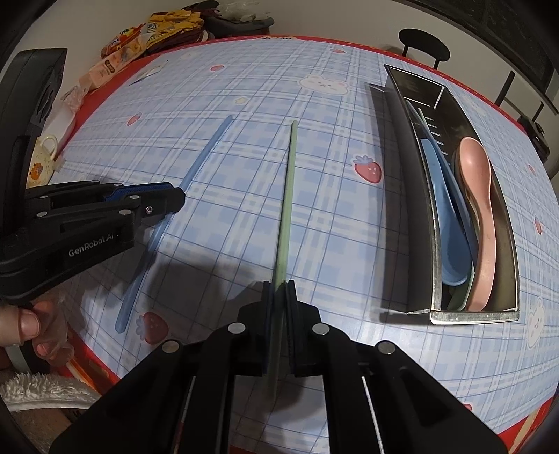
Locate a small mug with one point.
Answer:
(42, 163)

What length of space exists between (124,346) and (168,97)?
0.33 metres

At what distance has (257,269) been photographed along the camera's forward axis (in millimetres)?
139

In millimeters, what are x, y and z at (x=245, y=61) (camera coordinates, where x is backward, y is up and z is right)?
(-279, 294, -57)

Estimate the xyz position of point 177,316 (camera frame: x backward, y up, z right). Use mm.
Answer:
(-128, -58, -69)

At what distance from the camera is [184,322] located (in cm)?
12.6

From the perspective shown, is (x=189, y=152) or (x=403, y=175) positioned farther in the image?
(x=189, y=152)

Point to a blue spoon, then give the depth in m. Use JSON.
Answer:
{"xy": [444, 217], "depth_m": 0.128}

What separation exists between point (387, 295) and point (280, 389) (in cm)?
9.1

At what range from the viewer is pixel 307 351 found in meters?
0.07

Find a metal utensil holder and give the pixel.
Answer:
(471, 316)

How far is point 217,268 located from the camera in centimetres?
14.1

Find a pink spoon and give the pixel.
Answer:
(479, 209)

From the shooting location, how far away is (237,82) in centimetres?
24.3

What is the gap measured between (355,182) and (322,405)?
0.16 meters

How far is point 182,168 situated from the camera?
0.592 ft

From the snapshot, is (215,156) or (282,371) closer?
(282,371)

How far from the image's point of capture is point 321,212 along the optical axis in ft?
0.50

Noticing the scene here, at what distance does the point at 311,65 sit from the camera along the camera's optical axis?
0.26 m

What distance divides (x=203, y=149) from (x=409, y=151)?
184mm

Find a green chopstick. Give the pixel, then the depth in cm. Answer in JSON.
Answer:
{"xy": [288, 195], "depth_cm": 15.9}

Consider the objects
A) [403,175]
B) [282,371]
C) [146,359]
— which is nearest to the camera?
[146,359]
